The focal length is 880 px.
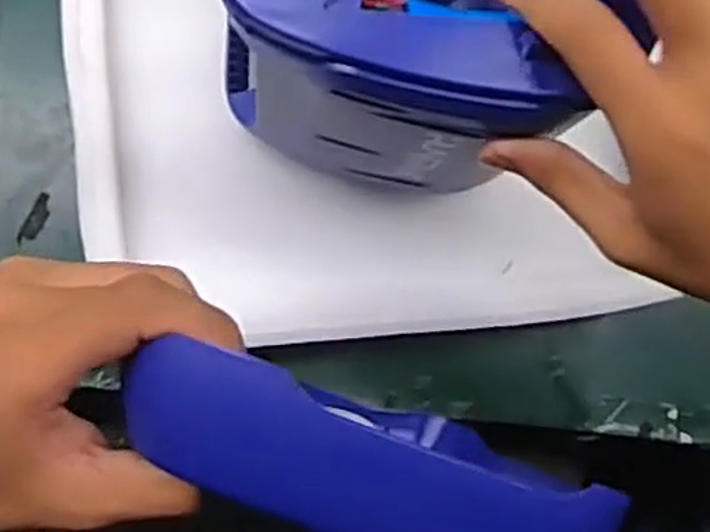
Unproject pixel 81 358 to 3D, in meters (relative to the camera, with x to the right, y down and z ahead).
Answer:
(-0.083, 0.028, 0.263)

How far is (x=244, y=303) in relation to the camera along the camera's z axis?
54.1 centimetres

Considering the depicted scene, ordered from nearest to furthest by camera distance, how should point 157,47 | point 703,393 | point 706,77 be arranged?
point 706,77, point 157,47, point 703,393

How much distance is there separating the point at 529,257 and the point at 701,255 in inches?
9.02

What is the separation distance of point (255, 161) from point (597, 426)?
27.9cm

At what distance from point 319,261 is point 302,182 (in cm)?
5.1

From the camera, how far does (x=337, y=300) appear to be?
552 millimetres

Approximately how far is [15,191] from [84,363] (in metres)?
0.31

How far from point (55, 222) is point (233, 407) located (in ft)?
1.06

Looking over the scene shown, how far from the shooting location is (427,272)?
1.824 feet

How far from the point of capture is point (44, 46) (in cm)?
54.4

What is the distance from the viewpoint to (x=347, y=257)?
0.55 meters

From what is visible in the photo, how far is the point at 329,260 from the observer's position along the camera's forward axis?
21.76 inches

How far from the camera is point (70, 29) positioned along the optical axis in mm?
503

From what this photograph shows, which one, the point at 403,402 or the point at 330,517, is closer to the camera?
the point at 330,517

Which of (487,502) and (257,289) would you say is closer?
(487,502)

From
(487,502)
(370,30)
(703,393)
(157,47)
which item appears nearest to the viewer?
(487,502)

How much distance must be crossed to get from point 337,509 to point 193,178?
31.7 cm

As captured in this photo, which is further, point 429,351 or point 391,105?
point 429,351

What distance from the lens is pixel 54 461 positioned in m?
0.28

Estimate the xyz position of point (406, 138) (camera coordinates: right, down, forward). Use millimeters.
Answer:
(24, -61, 426)

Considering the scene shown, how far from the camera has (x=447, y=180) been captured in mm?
493

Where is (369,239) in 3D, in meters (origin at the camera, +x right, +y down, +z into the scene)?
(0.009, -0.016, 0.554)
